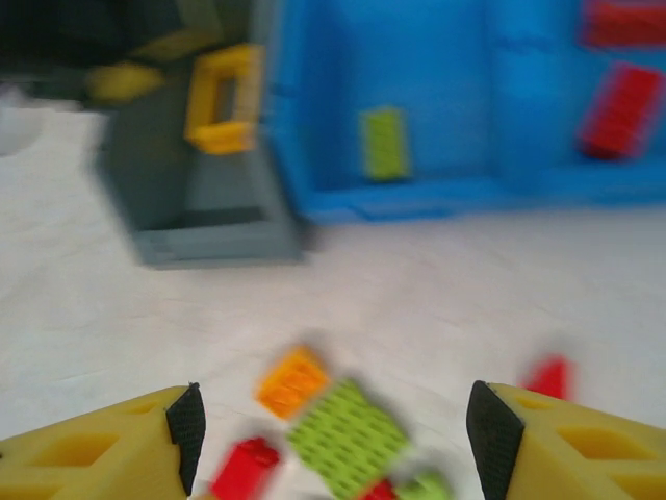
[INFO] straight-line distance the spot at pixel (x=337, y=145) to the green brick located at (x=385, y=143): 4.5 cm
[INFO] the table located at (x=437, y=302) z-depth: 30.8 cm
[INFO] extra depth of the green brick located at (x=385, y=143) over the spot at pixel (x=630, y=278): 7.2 cm
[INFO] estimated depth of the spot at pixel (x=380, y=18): 38.8 cm
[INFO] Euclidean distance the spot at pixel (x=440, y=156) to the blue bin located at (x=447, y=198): 8.1 cm
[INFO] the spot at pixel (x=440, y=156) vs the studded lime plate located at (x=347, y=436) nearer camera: the studded lime plate located at (x=347, y=436)
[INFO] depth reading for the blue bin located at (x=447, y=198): 26.9 cm
